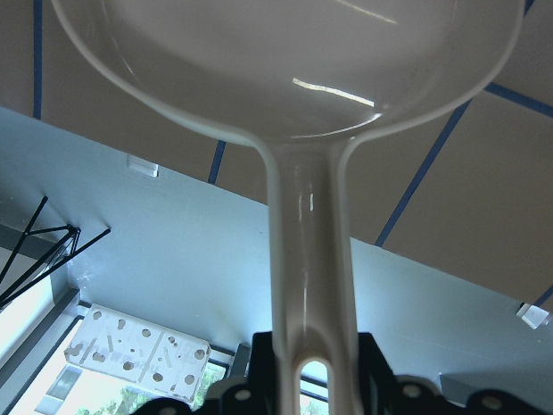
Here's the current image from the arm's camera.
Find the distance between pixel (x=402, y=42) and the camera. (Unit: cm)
22.4 centimetres, roughly.
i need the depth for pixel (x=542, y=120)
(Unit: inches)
It's 16.8 inches away.
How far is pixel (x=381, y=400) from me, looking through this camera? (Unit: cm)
Approximately 11.8 centimetres.
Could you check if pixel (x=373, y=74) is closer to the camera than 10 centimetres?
Nope.
